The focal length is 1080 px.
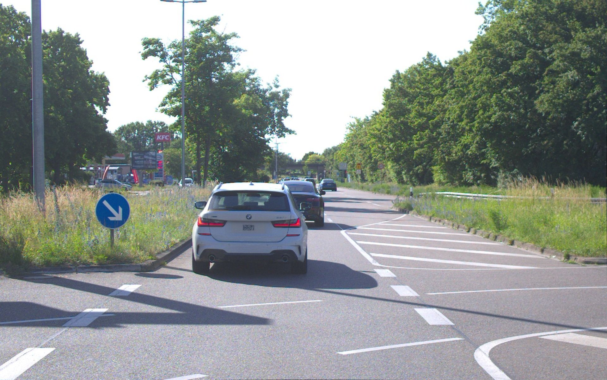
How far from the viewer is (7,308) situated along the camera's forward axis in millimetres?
12418

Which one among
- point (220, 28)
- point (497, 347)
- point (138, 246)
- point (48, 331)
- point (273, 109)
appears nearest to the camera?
point (497, 347)

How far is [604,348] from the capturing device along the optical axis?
32.3 ft

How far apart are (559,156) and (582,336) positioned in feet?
196

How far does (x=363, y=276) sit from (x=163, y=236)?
618cm

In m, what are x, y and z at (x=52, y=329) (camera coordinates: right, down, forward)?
(-2.45, 1.41, 10.68)

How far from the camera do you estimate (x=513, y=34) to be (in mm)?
73127

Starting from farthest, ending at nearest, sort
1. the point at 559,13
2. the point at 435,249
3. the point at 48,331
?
the point at 559,13 > the point at 435,249 > the point at 48,331

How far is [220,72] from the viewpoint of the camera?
6123 cm

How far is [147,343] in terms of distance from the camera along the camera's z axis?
32.4 ft

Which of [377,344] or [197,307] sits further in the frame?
[197,307]

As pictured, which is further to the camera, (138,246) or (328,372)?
(138,246)

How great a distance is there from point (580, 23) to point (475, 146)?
35.0 ft

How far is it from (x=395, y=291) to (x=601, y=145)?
159 ft

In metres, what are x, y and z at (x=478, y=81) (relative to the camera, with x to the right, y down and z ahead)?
(12.37, -7.26, 75.56)

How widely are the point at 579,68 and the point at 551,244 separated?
134 feet

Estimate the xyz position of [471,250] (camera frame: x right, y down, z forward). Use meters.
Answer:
(3.66, 1.36, 23.32)

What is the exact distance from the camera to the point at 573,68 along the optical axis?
203ft

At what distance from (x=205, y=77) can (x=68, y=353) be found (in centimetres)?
5642

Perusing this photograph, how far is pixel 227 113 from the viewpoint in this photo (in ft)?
201

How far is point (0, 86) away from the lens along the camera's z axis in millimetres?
73023

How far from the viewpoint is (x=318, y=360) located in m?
9.06

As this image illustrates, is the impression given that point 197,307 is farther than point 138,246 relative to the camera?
No
